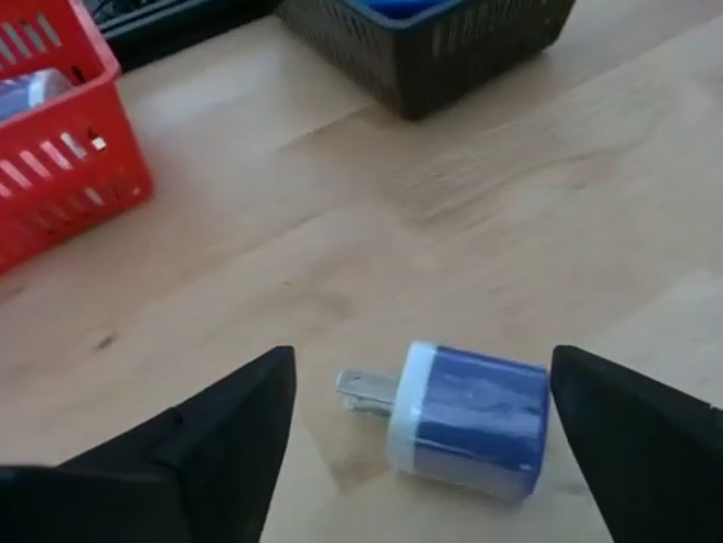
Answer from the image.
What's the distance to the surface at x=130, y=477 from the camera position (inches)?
approx. 2 inches
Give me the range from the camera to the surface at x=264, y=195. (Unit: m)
approx. 0.20 metres
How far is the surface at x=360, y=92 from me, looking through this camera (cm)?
approx. 23 centimetres
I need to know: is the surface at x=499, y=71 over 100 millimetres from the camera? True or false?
true
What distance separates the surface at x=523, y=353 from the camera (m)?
approx. 0.14 metres
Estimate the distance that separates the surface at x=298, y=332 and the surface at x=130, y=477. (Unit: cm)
approx. 11 centimetres
